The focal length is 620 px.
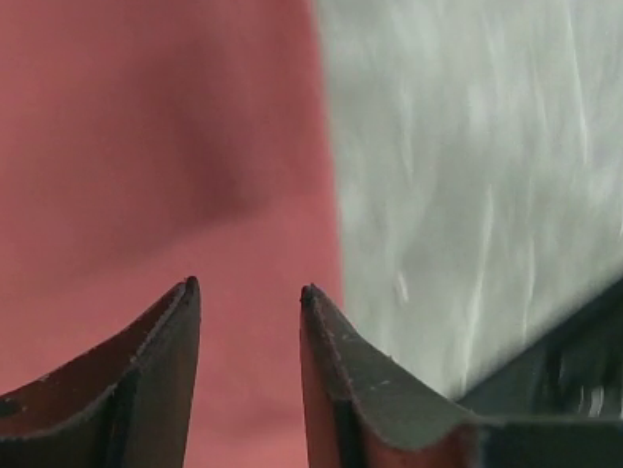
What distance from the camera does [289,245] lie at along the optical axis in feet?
0.74

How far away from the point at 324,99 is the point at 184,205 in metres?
0.06

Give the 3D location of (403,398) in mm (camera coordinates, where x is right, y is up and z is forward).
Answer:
(12, -22, 83)

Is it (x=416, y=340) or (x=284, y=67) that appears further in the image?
(x=416, y=340)

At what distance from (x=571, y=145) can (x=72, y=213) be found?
221 millimetres

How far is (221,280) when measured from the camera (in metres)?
0.21

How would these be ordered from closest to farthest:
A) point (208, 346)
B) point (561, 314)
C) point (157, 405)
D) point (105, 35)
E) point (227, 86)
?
point (157, 405) < point (105, 35) < point (227, 86) < point (208, 346) < point (561, 314)

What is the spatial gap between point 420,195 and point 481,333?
0.09m

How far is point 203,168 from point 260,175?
0.069 feet

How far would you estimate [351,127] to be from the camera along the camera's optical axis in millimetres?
223

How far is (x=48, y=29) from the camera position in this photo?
16.1cm

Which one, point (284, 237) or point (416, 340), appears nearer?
point (284, 237)

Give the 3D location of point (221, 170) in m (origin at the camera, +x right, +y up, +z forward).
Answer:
(-0.030, 0.021, 0.201)

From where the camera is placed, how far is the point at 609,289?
13.60 inches

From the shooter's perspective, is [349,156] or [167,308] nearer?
[167,308]

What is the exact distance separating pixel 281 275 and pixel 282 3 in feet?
0.31

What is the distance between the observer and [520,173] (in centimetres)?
27.7

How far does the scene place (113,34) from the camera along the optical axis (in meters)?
0.17

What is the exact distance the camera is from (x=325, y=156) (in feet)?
0.72

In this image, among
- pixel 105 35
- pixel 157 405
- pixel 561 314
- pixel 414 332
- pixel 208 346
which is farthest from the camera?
pixel 561 314

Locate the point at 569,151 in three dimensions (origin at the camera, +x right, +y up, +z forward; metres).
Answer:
(0.118, 0.038, 0.291)

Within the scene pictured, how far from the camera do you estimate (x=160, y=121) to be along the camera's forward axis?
18.6cm

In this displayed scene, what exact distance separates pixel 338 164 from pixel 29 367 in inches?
4.87
